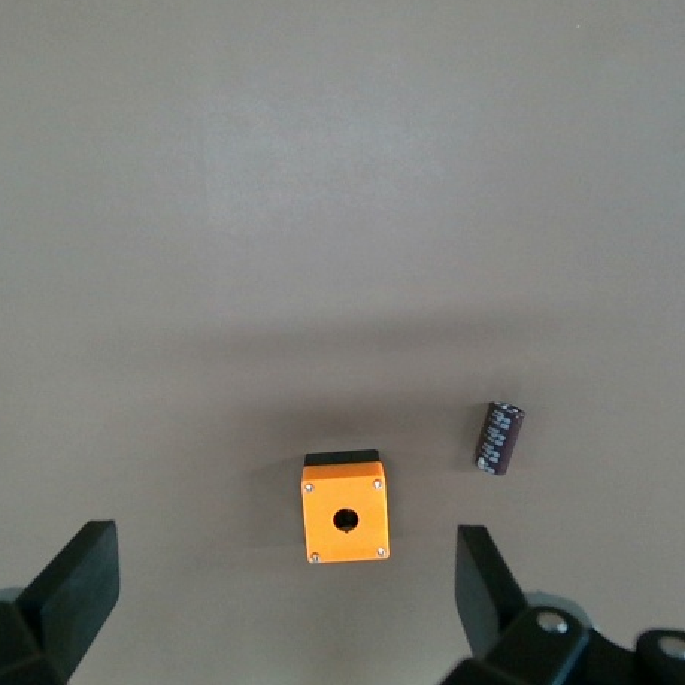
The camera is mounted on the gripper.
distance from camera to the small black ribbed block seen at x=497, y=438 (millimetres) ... 528
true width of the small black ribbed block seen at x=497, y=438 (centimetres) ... 3.3
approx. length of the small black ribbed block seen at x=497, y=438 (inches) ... 2.7
